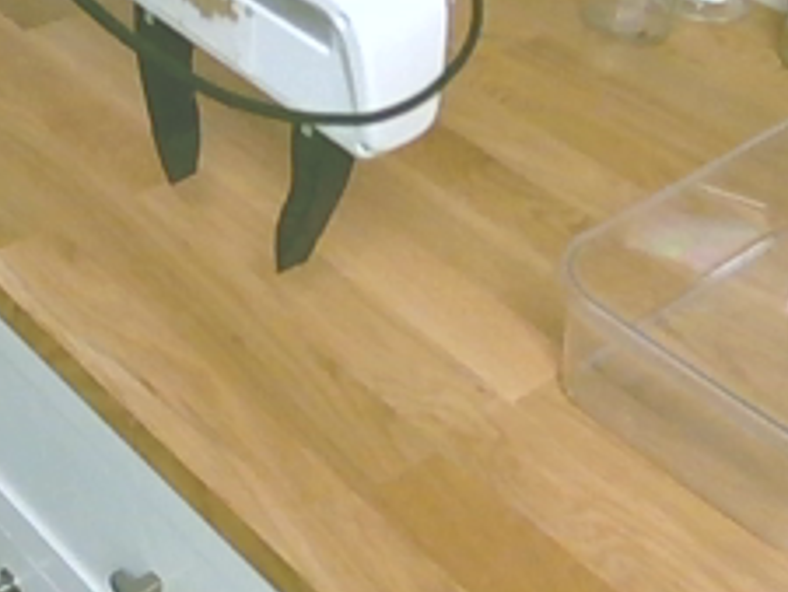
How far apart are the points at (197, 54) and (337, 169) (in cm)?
9.8
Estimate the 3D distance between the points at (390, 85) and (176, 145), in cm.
17.6
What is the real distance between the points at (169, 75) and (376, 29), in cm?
16.4
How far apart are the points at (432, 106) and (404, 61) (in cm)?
3.2
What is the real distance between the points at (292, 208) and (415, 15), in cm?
12.6
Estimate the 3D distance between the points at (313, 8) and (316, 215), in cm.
11.1
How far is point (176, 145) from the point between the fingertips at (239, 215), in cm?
4.6
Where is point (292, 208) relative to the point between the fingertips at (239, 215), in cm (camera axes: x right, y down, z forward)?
2.8, -0.2, -5.4
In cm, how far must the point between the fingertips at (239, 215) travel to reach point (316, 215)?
6.3
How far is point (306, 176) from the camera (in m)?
0.59
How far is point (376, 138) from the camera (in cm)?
53.7
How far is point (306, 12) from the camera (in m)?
0.54
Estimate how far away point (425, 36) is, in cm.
52.5
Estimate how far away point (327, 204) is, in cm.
61.5
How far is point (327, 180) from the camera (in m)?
0.60
